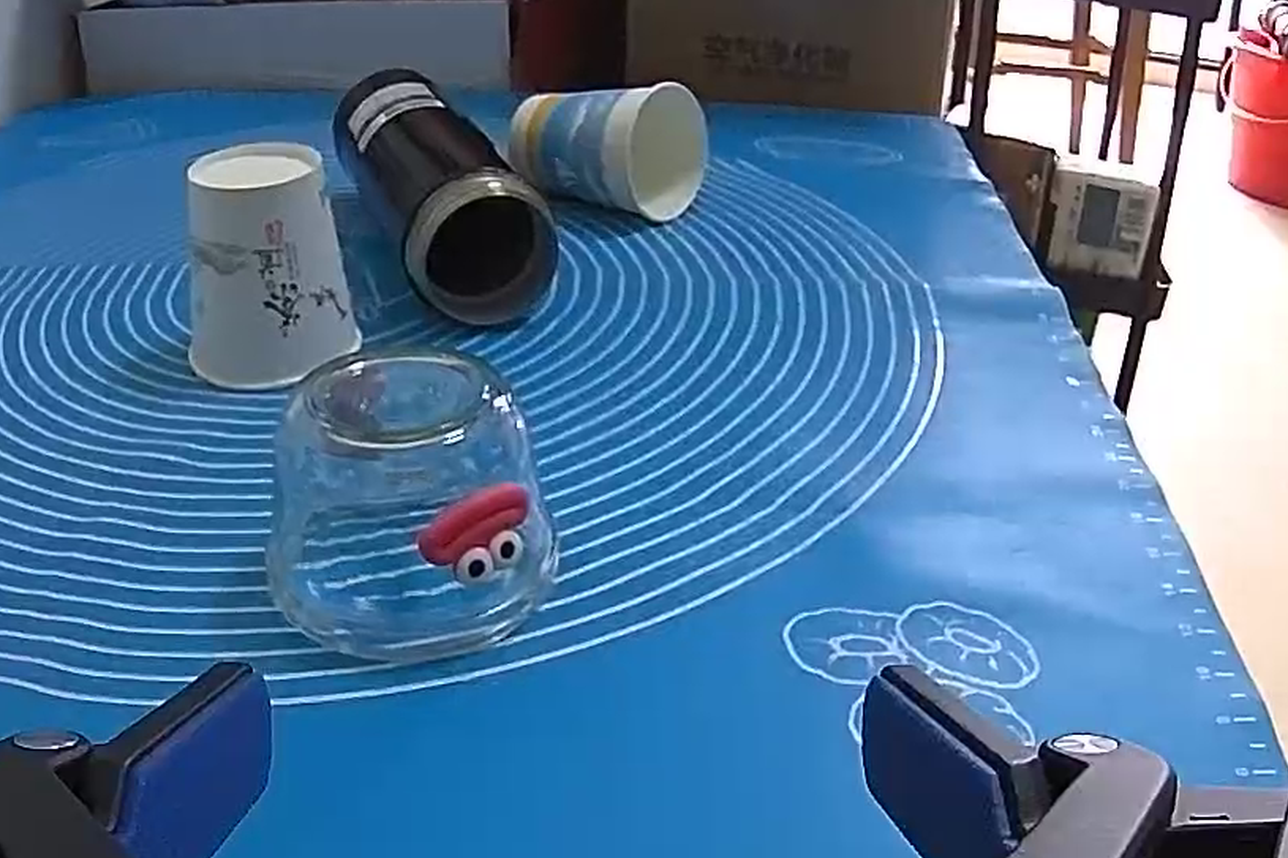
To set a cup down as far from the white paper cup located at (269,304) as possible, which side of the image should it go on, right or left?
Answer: right
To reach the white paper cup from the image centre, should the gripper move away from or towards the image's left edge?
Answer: towards
